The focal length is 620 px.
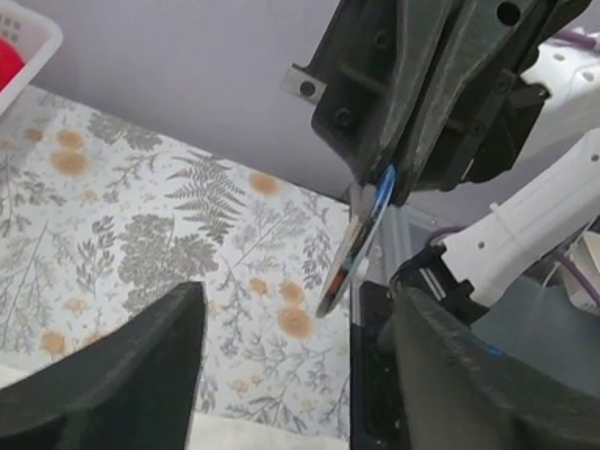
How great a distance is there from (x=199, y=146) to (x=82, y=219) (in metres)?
0.246

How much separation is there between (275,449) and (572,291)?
56.9 cm

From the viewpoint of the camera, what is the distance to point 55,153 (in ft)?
2.226

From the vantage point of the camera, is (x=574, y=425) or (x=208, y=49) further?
(x=208, y=49)

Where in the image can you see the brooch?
(355,247)

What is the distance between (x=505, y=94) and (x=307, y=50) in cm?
54.6

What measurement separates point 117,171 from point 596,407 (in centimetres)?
67.3

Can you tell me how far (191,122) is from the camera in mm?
814

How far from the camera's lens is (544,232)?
1.706 ft

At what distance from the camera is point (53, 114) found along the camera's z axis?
0.722 meters

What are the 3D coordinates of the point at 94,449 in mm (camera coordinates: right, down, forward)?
(-23, 25, 69)

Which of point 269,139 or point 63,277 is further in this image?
point 269,139

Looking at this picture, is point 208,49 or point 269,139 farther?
point 269,139

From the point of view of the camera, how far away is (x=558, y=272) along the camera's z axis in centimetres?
91.9

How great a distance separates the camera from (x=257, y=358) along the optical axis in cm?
59.5

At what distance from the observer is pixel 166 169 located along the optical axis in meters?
0.735

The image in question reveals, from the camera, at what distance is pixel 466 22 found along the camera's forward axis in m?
0.188

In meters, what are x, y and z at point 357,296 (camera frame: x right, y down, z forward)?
(0.066, 0.083, 0.715)
